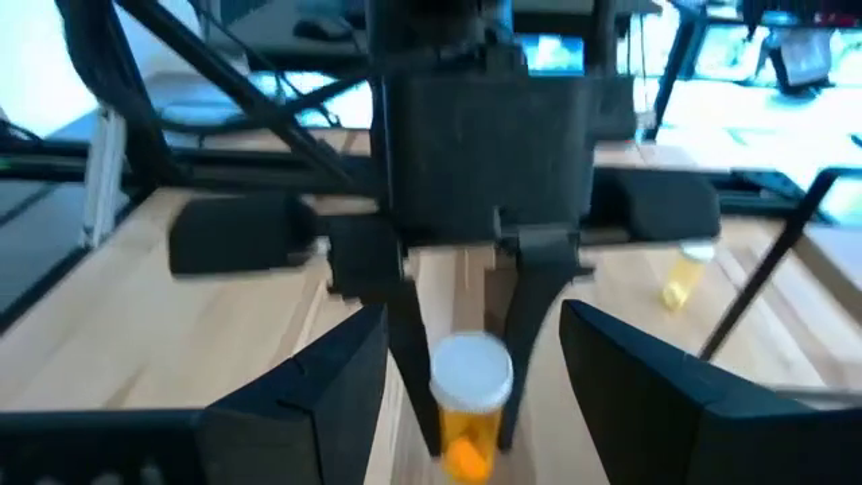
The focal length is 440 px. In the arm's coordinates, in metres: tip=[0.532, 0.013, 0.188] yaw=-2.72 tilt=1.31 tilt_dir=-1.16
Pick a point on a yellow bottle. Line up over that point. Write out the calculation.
Yellow bottle: pixel (472, 363)
Going straight down, the gripper lands at: (471, 394)
Gap right in the picture ≈ 0.000 m
Gap up in the picture ≈ 0.011 m
Picture right, in the arm's axes = (cos(yaw), sin(yaw)) = (cos(-2.72), sin(-2.72)) = (-0.912, -0.409)
Picture up, in the arm's axes = (-sin(yaw), cos(yaw)) = (0.409, -0.912)
Move = gap right × picture right + gap up × picture up = 0.000 × (-0.912, -0.409) + 0.011 × (0.409, -0.912) = (0.004, -0.010) m
Goal = tip + move = (0.532, 0.013) + (0.004, -0.010) = (0.536, 0.003) m
Distance to move = √(0.004² + (-0.010)²) = 0.011 m
Already lined up (within 0.02 m)? 0.011 < 0.02, so yes
